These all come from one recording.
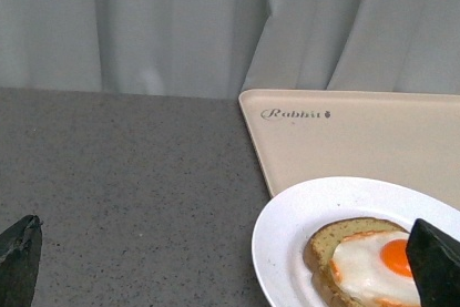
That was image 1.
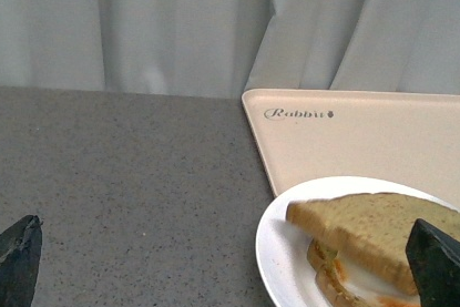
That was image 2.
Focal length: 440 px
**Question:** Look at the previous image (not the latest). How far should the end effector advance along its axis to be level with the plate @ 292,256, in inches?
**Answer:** 8.1 inches

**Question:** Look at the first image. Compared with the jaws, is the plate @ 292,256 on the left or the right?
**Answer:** right

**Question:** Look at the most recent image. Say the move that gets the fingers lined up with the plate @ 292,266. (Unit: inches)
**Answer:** 3.3 inches right; 7.9 inches down

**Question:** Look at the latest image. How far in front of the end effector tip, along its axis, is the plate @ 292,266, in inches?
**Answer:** 7.5 inches

